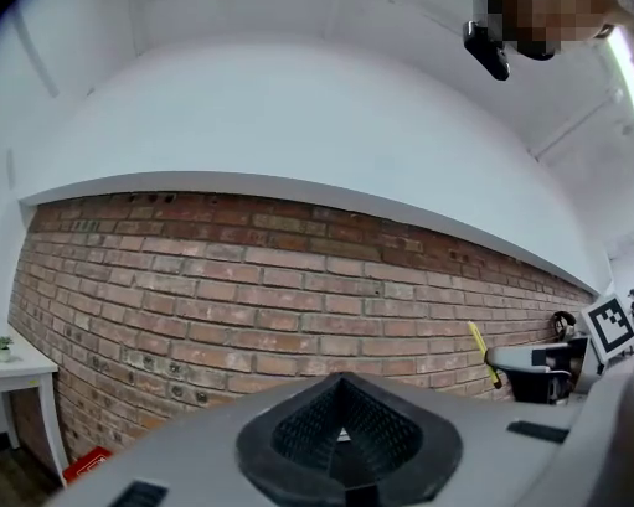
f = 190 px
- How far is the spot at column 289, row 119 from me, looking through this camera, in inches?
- Approximately 22.5 inches.
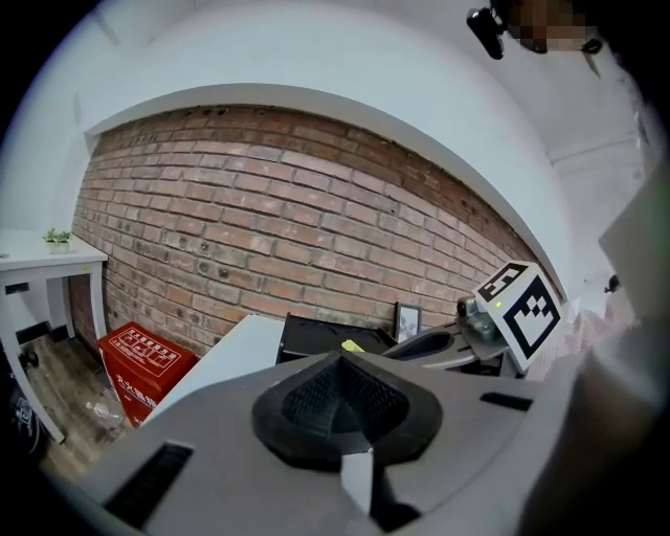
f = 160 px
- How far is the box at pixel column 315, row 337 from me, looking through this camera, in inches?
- Approximately 11.1 inches.
